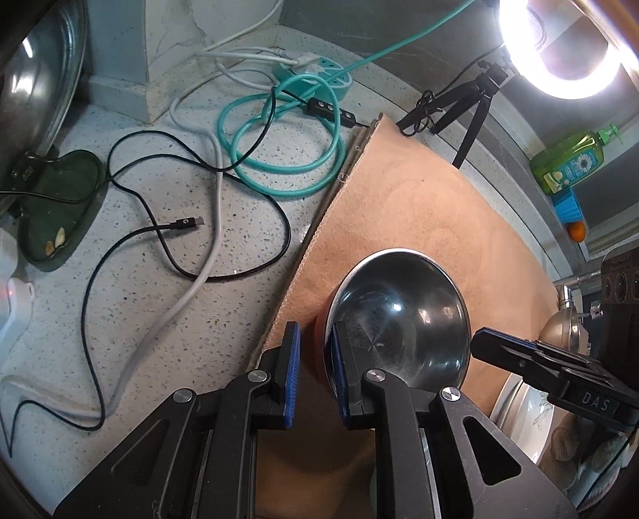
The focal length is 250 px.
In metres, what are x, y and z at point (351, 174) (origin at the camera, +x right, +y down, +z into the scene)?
(0.032, -0.079, 0.203)

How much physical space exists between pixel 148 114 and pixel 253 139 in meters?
0.132

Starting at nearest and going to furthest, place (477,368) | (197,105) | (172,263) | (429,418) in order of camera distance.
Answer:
(429,418) → (172,263) → (477,368) → (197,105)

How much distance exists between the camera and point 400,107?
14.25 inches

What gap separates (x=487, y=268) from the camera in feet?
0.829

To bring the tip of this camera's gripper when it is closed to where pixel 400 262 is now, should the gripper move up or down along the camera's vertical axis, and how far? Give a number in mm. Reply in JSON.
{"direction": "up", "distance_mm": 36}

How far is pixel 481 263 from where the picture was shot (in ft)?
0.820

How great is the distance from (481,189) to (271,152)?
39.2 centimetres

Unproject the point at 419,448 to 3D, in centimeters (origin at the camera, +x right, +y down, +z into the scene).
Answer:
(2.6, 4.6, 4.4)

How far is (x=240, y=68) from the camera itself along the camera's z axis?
265 millimetres

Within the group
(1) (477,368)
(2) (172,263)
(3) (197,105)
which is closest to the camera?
(2) (172,263)

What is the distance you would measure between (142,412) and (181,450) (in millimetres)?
149

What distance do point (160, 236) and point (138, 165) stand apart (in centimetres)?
9.5

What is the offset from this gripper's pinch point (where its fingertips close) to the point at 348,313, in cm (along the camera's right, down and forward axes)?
(2.1, -0.4, 2.0)

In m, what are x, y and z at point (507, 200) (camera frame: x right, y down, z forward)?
(0.424, -0.142, 0.405)

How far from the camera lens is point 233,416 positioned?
0.189ft

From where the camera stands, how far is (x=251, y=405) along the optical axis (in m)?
0.067

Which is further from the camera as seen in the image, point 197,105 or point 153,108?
point 197,105

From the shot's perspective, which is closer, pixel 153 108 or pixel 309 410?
pixel 309 410

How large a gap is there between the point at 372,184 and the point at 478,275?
0.543ft

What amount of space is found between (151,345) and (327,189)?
21.9 cm

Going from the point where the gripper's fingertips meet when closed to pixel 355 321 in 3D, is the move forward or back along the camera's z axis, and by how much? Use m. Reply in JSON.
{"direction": "forward", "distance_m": 0.021}

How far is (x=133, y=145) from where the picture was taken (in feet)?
0.613

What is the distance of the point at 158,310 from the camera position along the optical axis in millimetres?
162

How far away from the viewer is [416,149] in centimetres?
26.9

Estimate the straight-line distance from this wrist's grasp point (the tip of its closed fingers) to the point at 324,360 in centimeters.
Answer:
2.6

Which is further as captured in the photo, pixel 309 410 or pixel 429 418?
pixel 309 410
